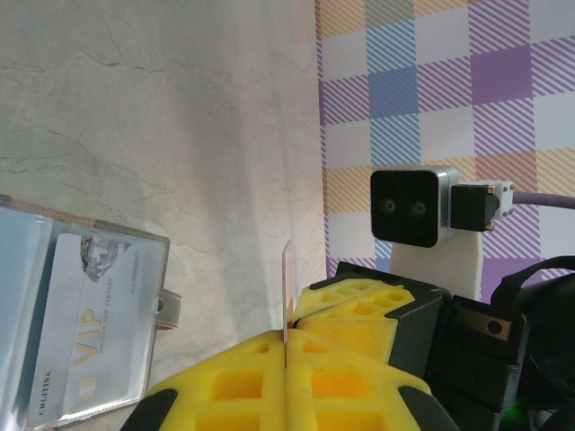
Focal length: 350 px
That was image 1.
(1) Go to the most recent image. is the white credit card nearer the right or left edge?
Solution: Left.
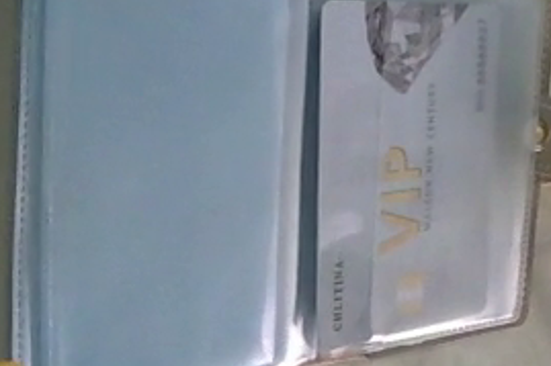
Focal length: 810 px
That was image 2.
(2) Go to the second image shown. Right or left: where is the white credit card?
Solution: Right.
